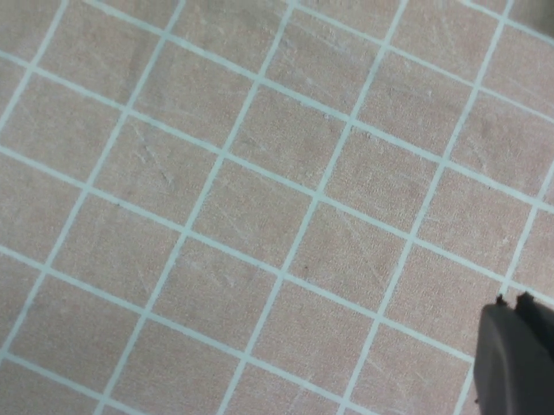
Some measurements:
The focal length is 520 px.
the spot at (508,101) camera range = 24.9 centimeters
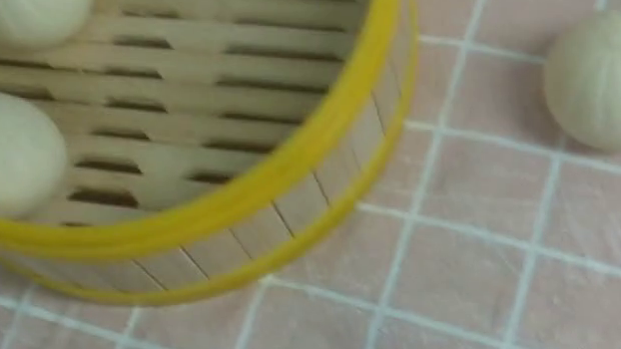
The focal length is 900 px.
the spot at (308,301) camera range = 34.7 centimeters
